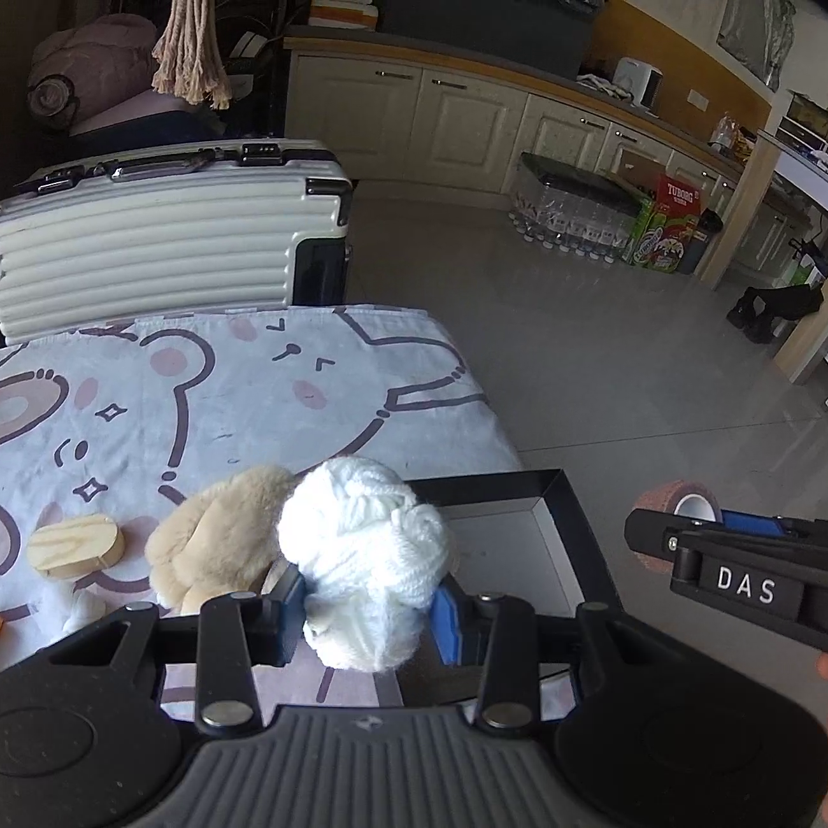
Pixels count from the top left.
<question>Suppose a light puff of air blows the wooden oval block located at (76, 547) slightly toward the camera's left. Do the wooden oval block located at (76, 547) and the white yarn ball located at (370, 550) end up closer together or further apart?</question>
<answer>further apart</answer>
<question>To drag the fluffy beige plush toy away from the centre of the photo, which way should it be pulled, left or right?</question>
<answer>left</answer>
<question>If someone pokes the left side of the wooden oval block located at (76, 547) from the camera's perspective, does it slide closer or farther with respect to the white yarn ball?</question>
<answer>closer</answer>
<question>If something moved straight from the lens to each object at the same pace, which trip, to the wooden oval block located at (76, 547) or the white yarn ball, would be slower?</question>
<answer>the wooden oval block</answer>
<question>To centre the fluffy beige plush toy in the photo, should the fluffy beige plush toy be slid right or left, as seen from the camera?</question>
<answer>right</answer>
